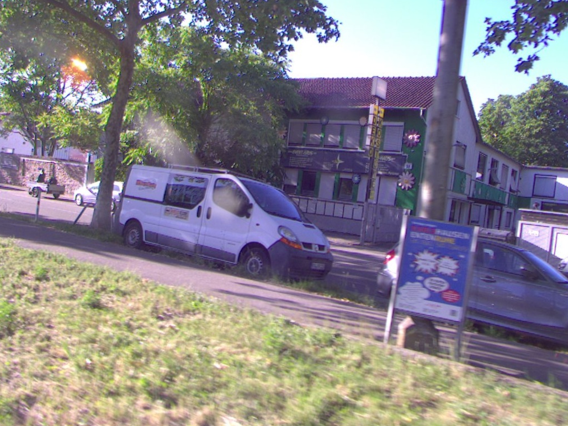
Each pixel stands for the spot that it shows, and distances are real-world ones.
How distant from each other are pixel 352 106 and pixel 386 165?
3.71 metres

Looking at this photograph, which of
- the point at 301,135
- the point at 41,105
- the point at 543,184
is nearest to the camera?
the point at 301,135

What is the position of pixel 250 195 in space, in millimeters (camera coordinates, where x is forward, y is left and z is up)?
(10427, 645, 325)

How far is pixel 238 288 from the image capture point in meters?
8.22

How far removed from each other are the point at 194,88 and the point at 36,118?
1696 cm

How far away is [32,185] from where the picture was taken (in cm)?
3275

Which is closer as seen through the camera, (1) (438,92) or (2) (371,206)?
(1) (438,92)

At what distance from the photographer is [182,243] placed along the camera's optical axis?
36.9 ft

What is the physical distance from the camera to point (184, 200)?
13714 mm

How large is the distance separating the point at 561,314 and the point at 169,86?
2588 cm

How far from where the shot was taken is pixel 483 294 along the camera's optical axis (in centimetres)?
794

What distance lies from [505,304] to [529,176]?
48439mm

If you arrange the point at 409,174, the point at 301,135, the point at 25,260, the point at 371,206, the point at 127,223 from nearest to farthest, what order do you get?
the point at 25,260 < the point at 127,223 < the point at 371,206 < the point at 409,174 < the point at 301,135

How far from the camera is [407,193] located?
28386 millimetres

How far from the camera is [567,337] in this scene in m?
7.30

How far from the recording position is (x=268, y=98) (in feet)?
98.2

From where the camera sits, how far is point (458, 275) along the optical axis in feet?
16.5

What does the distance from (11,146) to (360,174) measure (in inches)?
1392

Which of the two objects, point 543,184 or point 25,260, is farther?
point 543,184

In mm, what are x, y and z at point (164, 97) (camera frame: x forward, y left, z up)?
(26280, 5733, 5361)

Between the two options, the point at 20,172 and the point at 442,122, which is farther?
the point at 20,172

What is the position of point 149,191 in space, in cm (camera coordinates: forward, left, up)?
(1203, 296, 46)

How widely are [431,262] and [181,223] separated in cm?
720
